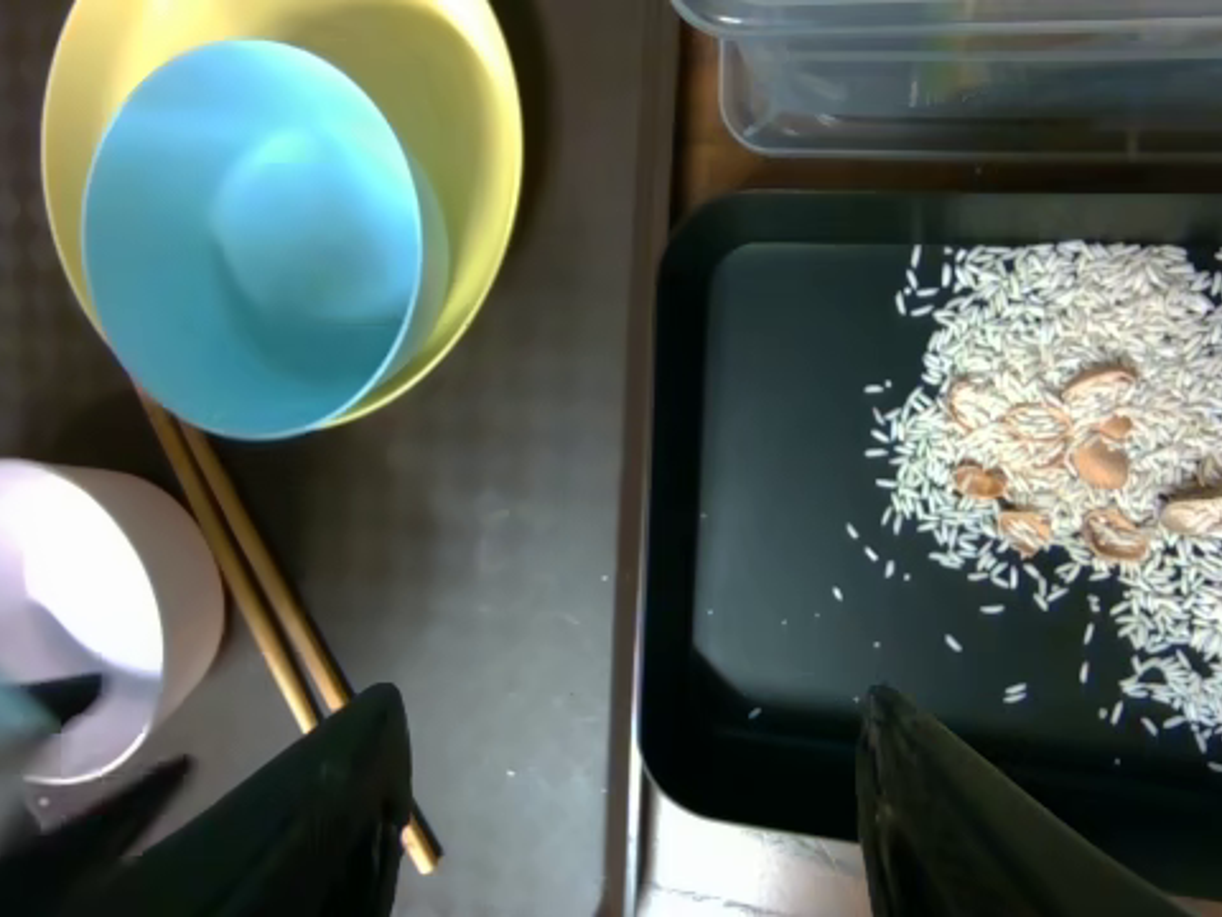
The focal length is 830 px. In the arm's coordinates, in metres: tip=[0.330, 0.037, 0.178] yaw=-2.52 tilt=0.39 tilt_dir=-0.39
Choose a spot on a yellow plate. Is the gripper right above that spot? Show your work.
Yellow plate: pixel (418, 49)
Where the gripper would land: (746, 507)
Offset right in the image ≈ -0.113 m
Offset up in the image ≈ 0.152 m
Image right, in the arm's axes = (cos(yaw), sin(yaw)) = (cos(-2.52), sin(-2.52)) = (-0.813, -0.582)
Image up, in the arm's axes = (-sin(yaw), cos(yaw)) = (0.582, -0.813)
Move = offset right * image right + offset up * image up = -0.113 * (-0.813, -0.582) + 0.152 * (0.582, -0.813) = (0.180, -0.058) m
New position = tip + move = (0.330, 0.037) + (0.180, -0.058) = (0.510, -0.021) m
Distance to move = sqrt(0.180^2 + (-0.058)^2) = 0.189 m
Lined up (within 0.02 m)? 0.189 >= 0.02, so no
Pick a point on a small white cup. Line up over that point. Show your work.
Small white cup: pixel (57, 569)
Where the gripper would land: (746, 507)
Offset right in the image ≈ -0.284 m
Offset up in the image ≈ -0.039 m
Image right, in the arm's axes = (cos(yaw), sin(yaw)) = (cos(-2.52), sin(-2.52)) = (-0.813, -0.582)
Image up, in the arm's axes = (-sin(yaw), cos(yaw)) = (0.582, -0.813)
Move = offset right * image right + offset up * image up = -0.284 * (-0.813, -0.582) + (-0.039) * (0.582, -0.813) = (0.208, 0.197) m
New position = tip + move = (0.330, 0.037) + (0.208, 0.197) = (0.538, 0.234) m
Distance to move = sqrt(0.208^2 + 0.197^2) = 0.286 m
Lined up to begin with (within 0.02 m)? 0.286 >= 0.02, so no
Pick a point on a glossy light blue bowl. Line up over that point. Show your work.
Glossy light blue bowl: pixel (250, 199)
Where the gripper would land: (746, 507)
Offset right in the image ≈ -0.180 m
Offset up in the image ≈ 0.106 m
Image right, in the arm's axes = (cos(yaw), sin(yaw)) = (cos(-2.52), sin(-2.52)) = (-0.813, -0.582)
Image up, in the arm's axes = (-sin(yaw), cos(yaw)) = (0.582, -0.813)
Move = offset right * image right + offset up * image up = -0.180 * (-0.813, -0.582) + 0.106 * (0.582, -0.813) = (0.208, 0.019) m
New position = tip + move = (0.330, 0.037) + (0.208, 0.019) = (0.538, 0.056) m
Distance to move = sqrt(0.208^2 + 0.019^2) = 0.209 m
Lined up to begin with (within 0.02 m)? 0.209 >= 0.02, so no
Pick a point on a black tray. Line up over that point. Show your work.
Black tray: pixel (780, 332)
Where the gripper would land: (746, 507)
Offset right in the image ≈ 0.010 m
Offset up in the image ≈ 0.057 m
Image right, in the arm's axes = (cos(yaw), sin(yaw)) = (cos(-2.52), sin(-2.52)) = (-0.813, -0.582)
Image up, in the arm's axes = (-sin(yaw), cos(yaw)) = (0.582, -0.813)
Move = offset right * image right + offset up * image up = 0.010 * (-0.813, -0.582) + 0.057 * (0.582, -0.813) = (0.025, -0.052) m
New position = tip + move = (0.330, 0.037) + (0.025, -0.052) = (0.355, -0.015) m
Distance to move = sqrt(0.025^2 + (-0.052)^2) = 0.058 m
Lined up to begin with (within 0.02 m)? 0.058 >= 0.02, so no
